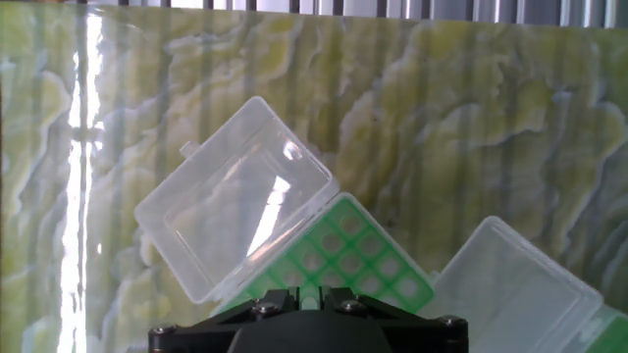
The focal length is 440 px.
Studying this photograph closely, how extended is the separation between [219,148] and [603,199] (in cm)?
35.3

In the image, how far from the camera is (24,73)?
417 mm

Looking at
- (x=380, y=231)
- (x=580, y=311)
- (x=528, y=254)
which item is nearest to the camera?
(x=380, y=231)

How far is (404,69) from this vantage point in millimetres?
404

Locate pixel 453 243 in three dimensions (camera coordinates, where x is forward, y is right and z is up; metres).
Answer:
(0.409, 0.126, -0.066)

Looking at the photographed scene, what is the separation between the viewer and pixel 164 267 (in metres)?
0.419

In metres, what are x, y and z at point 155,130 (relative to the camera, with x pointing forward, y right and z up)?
(0.415, -0.151, 0.039)

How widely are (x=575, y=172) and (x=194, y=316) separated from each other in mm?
374

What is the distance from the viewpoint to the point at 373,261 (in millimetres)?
277

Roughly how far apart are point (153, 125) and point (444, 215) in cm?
28.2

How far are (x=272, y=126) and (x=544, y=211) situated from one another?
0.259 meters

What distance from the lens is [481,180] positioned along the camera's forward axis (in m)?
0.406

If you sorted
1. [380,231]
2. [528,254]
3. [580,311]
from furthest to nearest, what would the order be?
[528,254], [580,311], [380,231]

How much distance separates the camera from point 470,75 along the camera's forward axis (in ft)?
1.318

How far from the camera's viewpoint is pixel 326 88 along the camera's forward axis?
16.03 inches

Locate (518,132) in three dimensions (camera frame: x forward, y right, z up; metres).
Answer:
(0.402, 0.182, 0.036)

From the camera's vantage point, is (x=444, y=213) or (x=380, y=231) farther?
(x=444, y=213)

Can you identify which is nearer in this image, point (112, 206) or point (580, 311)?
point (580, 311)

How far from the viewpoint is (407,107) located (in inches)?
15.95

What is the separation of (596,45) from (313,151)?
269mm

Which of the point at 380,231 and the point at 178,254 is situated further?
the point at 178,254

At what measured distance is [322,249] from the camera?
27.7cm
